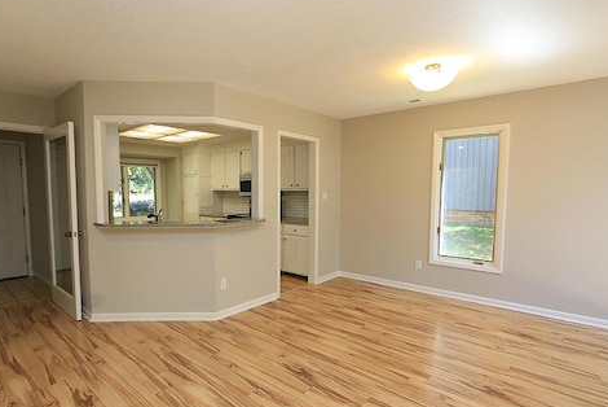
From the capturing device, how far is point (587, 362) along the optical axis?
2.93 metres

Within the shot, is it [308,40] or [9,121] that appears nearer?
[308,40]

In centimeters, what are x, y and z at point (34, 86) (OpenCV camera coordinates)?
(-280, -121, 329)

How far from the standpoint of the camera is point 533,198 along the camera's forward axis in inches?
158

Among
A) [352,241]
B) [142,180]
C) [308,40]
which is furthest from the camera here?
[142,180]

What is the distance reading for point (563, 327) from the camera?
366cm

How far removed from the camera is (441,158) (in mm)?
4603

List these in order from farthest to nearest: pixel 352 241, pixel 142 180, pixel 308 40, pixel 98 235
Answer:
pixel 142 180
pixel 352 241
pixel 98 235
pixel 308 40

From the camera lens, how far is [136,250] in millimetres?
3341

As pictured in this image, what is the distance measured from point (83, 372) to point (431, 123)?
4592 mm

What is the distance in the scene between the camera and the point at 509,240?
4.17 m

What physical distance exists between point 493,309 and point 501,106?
2329 millimetres

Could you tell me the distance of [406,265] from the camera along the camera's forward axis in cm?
486

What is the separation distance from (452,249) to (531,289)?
35.9 inches

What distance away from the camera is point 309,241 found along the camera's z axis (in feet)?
16.5

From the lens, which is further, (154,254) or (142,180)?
(142,180)

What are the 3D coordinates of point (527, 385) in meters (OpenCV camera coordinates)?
(1.57, 1.30, 2.54)

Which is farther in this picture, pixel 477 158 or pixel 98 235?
pixel 477 158

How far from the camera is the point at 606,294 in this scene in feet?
12.1

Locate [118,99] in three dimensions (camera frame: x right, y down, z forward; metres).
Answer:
(-1.86, -1.03, 3.25)

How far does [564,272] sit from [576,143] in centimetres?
135

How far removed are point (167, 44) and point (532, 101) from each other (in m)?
3.79

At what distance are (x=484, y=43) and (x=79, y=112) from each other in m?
3.64
